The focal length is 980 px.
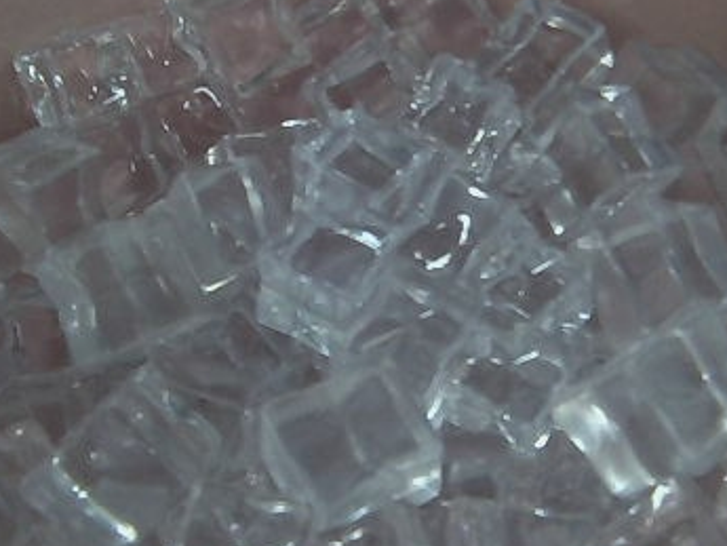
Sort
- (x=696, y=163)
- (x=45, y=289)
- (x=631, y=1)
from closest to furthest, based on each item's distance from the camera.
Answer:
(x=45, y=289), (x=696, y=163), (x=631, y=1)

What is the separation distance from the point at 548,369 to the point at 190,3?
0.123 meters

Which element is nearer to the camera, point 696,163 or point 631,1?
point 696,163

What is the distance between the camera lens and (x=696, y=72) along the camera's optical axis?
231mm

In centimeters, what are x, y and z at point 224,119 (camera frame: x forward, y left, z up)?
(23.6, 3.4, 3.7)

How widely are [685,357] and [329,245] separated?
76mm

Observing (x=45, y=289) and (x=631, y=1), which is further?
(x=631, y=1)

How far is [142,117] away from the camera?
22.7 cm

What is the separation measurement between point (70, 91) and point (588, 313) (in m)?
0.123

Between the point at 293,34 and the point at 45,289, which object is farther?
the point at 293,34

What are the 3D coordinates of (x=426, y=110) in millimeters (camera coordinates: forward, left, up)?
(232, -15, 38)

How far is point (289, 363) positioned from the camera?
204mm

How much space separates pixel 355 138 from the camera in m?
0.226

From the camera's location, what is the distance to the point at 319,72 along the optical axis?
0.241m

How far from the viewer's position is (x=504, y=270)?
20.6 centimetres

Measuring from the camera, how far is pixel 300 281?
0.209 metres

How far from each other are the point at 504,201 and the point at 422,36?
0.183 feet

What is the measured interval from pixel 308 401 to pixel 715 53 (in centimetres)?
13.2

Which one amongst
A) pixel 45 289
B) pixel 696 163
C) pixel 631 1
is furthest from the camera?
pixel 631 1

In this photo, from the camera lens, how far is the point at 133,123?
0.739ft

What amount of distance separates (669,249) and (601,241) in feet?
0.046

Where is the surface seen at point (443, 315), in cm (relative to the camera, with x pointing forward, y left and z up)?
(19.9, -1.6, -0.8)

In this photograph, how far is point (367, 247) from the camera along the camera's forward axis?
0.211m
